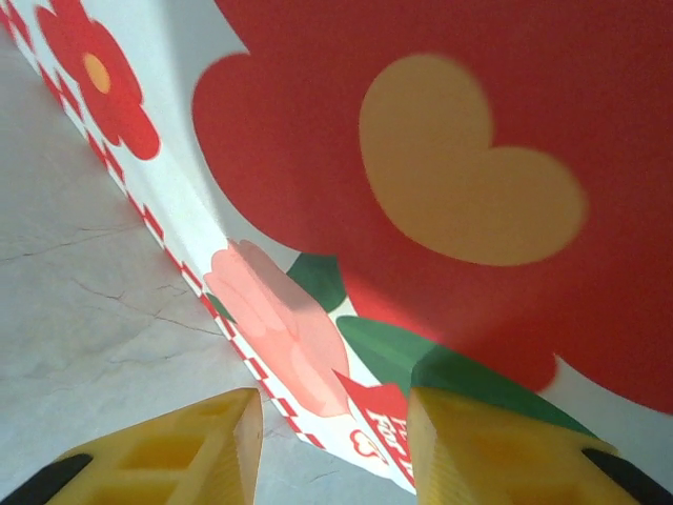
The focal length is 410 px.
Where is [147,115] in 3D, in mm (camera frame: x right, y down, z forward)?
(-43, -32, 96)

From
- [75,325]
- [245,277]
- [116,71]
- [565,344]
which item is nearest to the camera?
[565,344]

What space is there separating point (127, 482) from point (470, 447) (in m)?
0.05

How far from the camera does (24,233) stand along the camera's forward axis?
0.13m

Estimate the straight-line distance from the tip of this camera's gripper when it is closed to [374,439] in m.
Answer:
0.05

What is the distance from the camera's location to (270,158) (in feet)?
0.25

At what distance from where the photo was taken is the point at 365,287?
0.08 metres

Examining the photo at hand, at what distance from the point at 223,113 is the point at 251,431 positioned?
0.206ft

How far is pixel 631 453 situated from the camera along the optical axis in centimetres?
6.5

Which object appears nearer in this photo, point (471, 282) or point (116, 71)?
point (471, 282)

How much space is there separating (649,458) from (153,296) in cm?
14.9

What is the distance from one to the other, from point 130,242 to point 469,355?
5.00 inches

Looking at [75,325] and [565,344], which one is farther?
[75,325]

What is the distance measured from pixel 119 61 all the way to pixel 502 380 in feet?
0.34

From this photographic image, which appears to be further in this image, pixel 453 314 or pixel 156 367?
pixel 156 367

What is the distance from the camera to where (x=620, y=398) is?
6.0 cm

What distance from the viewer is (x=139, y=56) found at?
83 mm

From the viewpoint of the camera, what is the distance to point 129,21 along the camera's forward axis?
78 millimetres

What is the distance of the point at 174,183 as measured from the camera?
0.361ft

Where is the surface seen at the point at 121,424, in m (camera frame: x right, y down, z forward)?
(-0.074, 0.061, 0.146)

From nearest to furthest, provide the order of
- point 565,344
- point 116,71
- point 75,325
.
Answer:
point 565,344, point 116,71, point 75,325

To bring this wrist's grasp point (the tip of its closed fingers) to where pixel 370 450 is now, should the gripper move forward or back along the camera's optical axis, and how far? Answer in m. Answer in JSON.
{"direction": "forward", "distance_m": 0.050}

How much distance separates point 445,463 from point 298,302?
5.2 cm

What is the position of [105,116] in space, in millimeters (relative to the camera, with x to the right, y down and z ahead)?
(-64, -39, 116)

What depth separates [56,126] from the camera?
0.452 feet

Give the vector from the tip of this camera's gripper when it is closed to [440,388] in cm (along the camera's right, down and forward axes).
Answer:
(2.2, -0.7, -0.6)

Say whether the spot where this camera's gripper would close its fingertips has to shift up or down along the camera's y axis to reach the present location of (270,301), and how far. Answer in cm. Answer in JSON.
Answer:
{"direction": "up", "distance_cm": 2.2}
